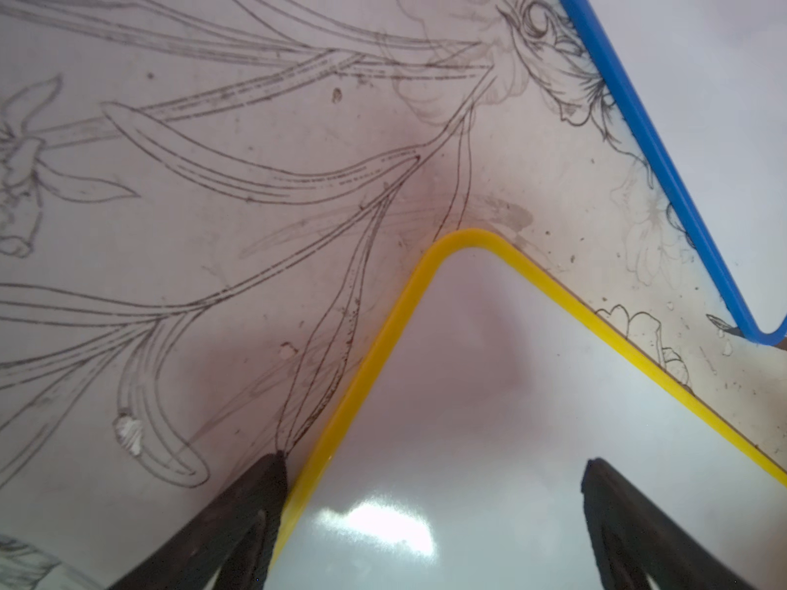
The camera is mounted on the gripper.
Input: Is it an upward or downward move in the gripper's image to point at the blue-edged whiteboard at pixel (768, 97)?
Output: up
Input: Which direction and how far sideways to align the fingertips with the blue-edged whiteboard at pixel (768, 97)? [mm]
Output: right by 161 millimeters
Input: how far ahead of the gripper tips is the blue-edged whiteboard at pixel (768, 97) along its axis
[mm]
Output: 119 millimeters
